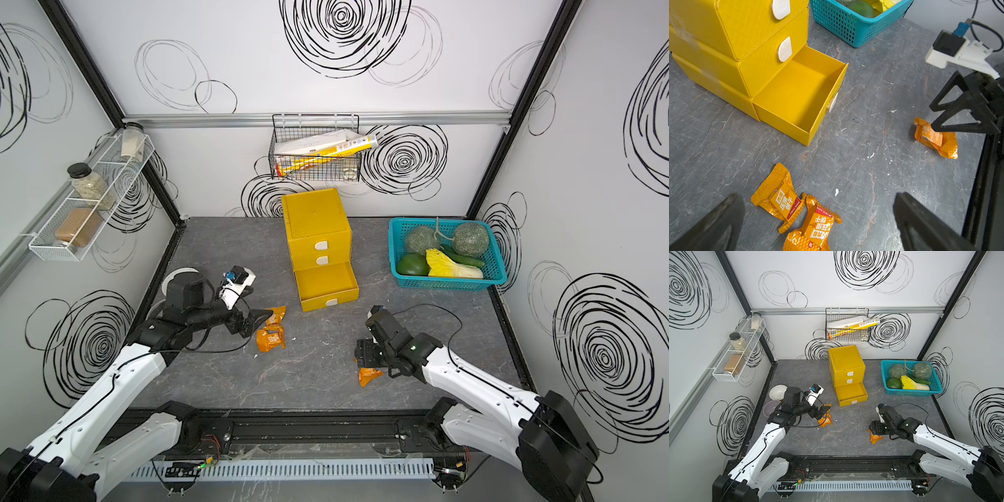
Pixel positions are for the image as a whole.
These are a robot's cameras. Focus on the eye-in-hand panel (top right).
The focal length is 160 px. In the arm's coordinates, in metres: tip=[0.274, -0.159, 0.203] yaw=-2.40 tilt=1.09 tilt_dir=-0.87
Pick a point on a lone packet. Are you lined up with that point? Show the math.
Lone packet: pixel (936, 140)
Going straight down, the gripper lands at: (807, 219)
Error right in the image: about 0.261 m
Error up in the image: about 0.127 m
Image right, in the arm's axes = (cos(yaw), sin(yaw)) = (cos(-2.40), sin(-2.40)) = (-0.737, -0.675)
Image up, in the arm's axes = (-sin(yaw), cos(yaw)) = (0.675, -0.737)
Move = error right * image right + error up * image up = 0.261 * (-0.737, -0.675) + 0.127 * (0.675, -0.737) = (-0.107, -0.270) m
Target = tip + move = (0.274, -0.159) + (-0.107, -0.270) = (0.167, -0.429) m
Length of the move = sqrt((-0.107)^2 + (-0.270)^2) = 0.290 m
Lined up (within 0.02 m)? 0.290 >= 0.02, so no
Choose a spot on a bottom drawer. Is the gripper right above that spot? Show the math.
Bottom drawer: pixel (800, 96)
Going straight down, the gripper lands at: (807, 219)
Error right in the image: about -0.023 m
Error up in the image: about 0.225 m
Image right, in the arm's axes = (cos(yaw), sin(yaw)) = (cos(-2.40), sin(-2.40)) = (-0.737, -0.675)
Image up, in the arm's axes = (-sin(yaw), cos(yaw)) = (0.675, -0.737)
Move = error right * image right + error up * image up = -0.023 * (-0.737, -0.675) + 0.225 * (0.675, -0.737) = (0.169, -0.150) m
Target = tip + move = (0.274, -0.159) + (0.169, -0.150) = (0.443, -0.309) m
Length of the move = sqrt(0.169^2 + (-0.150)^2) = 0.226 m
Lined up (within 0.02 m)? 0.226 >= 0.02, so no
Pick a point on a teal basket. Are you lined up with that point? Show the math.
Teal basket: pixel (851, 26)
Going straight down, the gripper lands at: (807, 219)
Error right in the image: about 0.104 m
Error up in the image: about 0.417 m
Image right, in the arm's axes = (cos(yaw), sin(yaw)) = (cos(-2.40), sin(-2.40)) = (-0.737, -0.675)
Image up, in the arm's axes = (-sin(yaw), cos(yaw)) = (0.675, -0.737)
Move = error right * image right + error up * image up = 0.104 * (-0.737, -0.675) + 0.417 * (0.675, -0.737) = (0.205, -0.378) m
Target = tip + move = (0.274, -0.159) + (0.205, -0.378) = (0.479, -0.537) m
Length of the move = sqrt(0.205^2 + (-0.378)^2) = 0.430 m
Lined up (within 0.02 m)? 0.430 >= 0.02, so no
